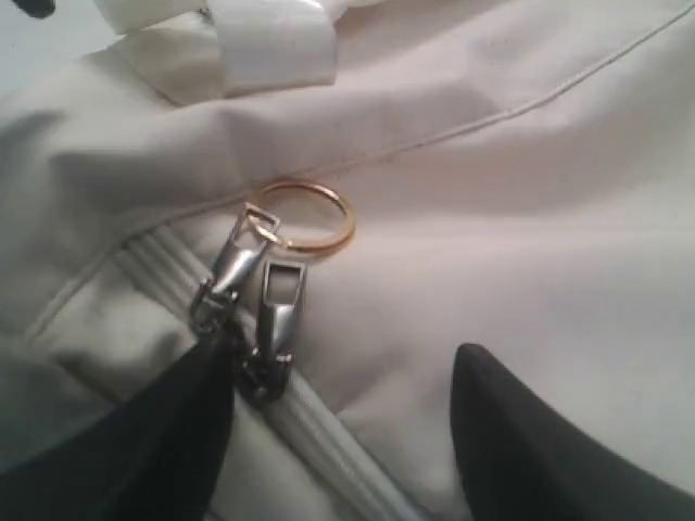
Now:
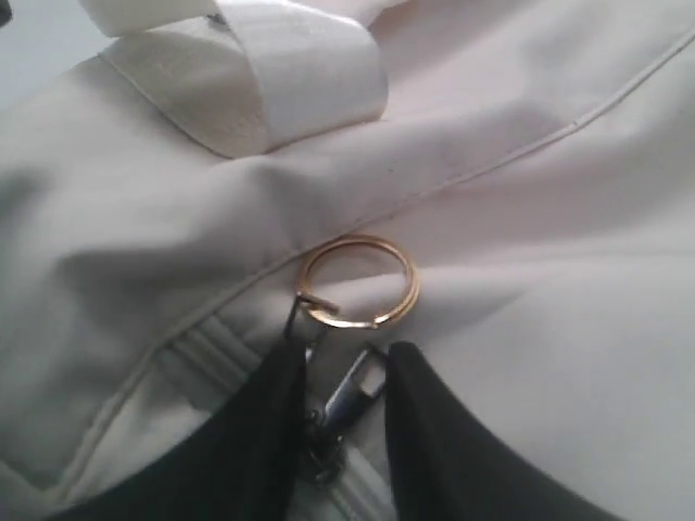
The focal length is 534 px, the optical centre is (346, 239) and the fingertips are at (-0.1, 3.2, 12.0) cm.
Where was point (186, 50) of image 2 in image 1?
[177, 41]
